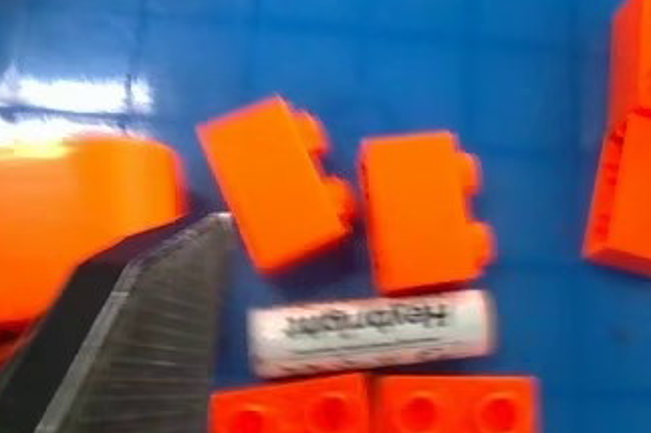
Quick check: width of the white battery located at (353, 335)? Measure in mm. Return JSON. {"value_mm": 12}
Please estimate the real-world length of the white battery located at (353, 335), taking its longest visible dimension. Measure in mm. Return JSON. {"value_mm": 46}
